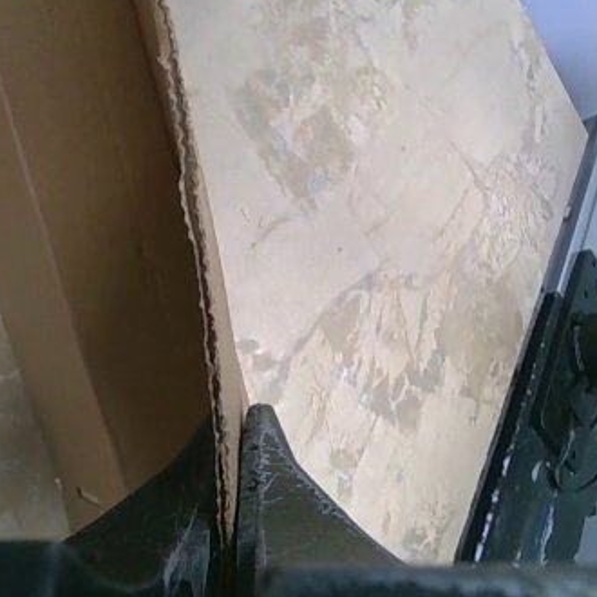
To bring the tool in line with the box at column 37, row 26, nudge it left.
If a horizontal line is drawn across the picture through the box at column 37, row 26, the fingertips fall below it.
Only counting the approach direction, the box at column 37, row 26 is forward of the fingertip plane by 3.6 in.
